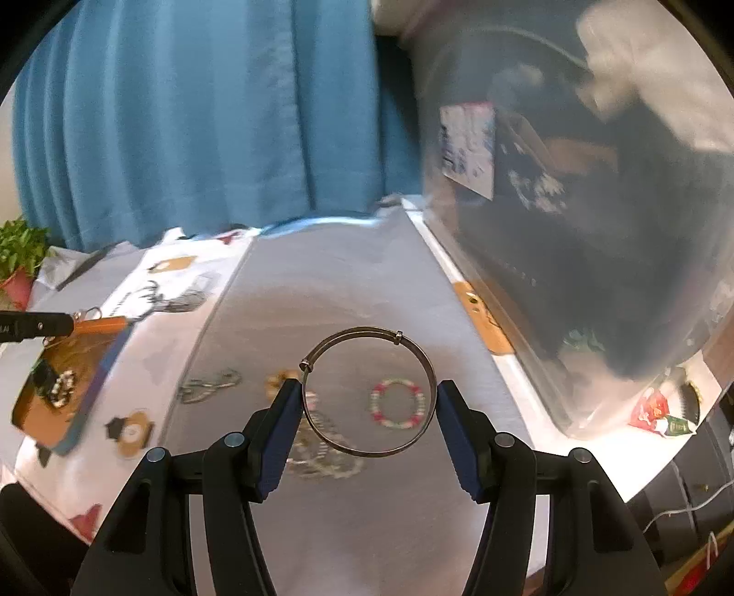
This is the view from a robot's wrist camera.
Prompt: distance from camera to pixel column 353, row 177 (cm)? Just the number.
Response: 54.1

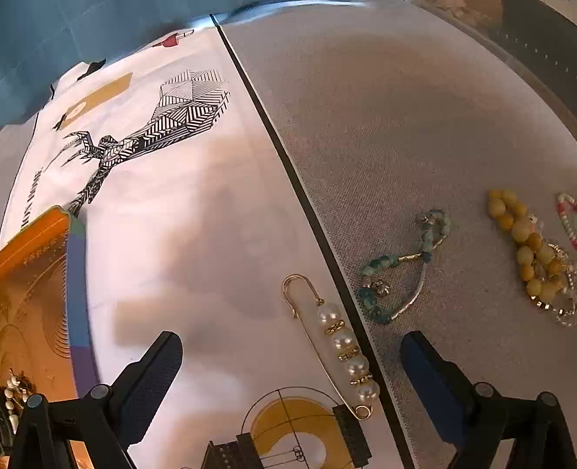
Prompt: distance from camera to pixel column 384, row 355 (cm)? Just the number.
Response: 10.9

